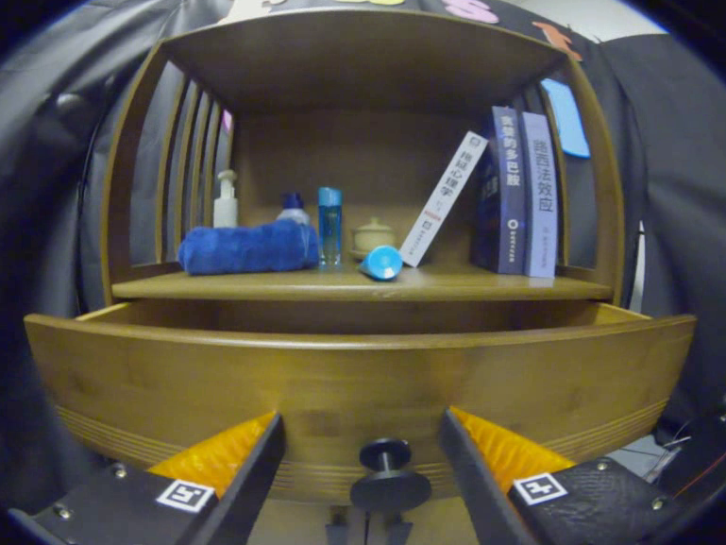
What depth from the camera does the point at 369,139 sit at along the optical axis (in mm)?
576

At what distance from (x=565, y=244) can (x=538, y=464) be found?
370mm

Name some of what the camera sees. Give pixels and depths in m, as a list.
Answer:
- worktop (355,283): 0.262 m
- drawer (355,373): 0.138 m

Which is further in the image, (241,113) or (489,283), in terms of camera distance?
(241,113)

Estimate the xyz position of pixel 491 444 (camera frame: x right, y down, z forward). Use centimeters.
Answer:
(5.3, 7.9, 10.0)

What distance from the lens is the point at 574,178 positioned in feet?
2.080

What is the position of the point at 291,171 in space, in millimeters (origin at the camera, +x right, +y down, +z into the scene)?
(-142, -234, 578)

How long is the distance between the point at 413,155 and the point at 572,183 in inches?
17.27

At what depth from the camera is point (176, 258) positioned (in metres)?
0.376

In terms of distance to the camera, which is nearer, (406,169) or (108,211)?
(108,211)

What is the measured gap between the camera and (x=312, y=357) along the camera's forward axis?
0.137m

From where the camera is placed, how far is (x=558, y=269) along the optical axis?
0.364 m

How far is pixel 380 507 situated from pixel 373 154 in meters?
0.620

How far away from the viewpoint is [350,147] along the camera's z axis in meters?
0.577

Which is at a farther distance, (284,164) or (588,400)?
(284,164)

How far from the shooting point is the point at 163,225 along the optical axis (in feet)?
1.114

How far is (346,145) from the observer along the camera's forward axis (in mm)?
576

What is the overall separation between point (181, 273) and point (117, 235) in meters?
0.123
